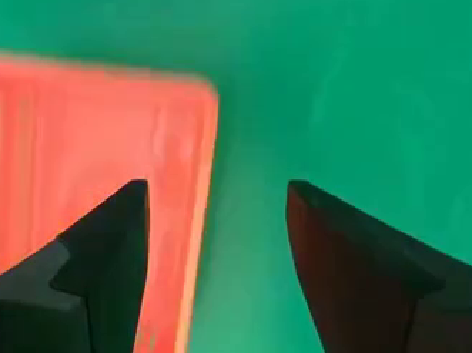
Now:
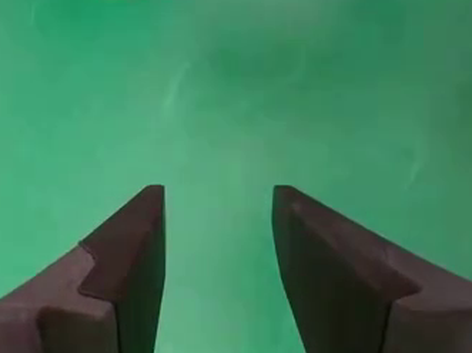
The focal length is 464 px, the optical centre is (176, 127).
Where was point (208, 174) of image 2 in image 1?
[379, 189]
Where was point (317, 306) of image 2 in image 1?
on the gripper
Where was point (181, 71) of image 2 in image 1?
[327, 73]
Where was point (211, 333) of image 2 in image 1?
hidden
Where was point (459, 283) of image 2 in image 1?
on the gripper
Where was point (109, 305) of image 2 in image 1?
on the gripper
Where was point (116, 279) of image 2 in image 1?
on the gripper
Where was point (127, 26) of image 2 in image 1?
[244, 23]
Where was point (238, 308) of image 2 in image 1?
hidden
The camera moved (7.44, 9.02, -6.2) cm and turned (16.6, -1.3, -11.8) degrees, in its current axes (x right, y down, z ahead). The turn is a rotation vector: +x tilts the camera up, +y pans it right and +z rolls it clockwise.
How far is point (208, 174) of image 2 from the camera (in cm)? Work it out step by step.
Same point in image 1: (379, 189)
Lens distortion: small
With the camera's turn undone = (379, 189) rotated by (-16.6, 1.3, 11.8) degrees = (379, 384)
Shift in y = 384 - 174 = 210 px
Pixels from centre = 384 - 127 = 257 px
Depth = (focal length · move down - pixels from centre · move ahead) / shift = (464 · 9.02 - 257 · (-6.2)) / 210 = (4185.28 - (-1593.4)) / 210 = 5778.68 / 210 = 27.5 cm
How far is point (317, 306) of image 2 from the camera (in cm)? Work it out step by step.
Same point in image 1: it moves with the camera, so can't triangulate
Depth by eye ≈ 7.9 cm
